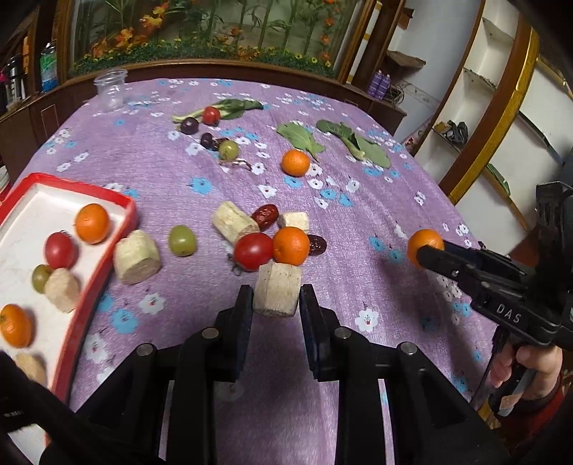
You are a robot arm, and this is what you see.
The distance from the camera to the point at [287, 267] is 11.6 cm.
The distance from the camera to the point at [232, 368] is 6.5 cm.
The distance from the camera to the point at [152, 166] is 23.1 cm.
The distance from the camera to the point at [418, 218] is 30.6 cm.
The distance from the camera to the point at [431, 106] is 110.5 cm.
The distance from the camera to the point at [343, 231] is 23.7 cm.
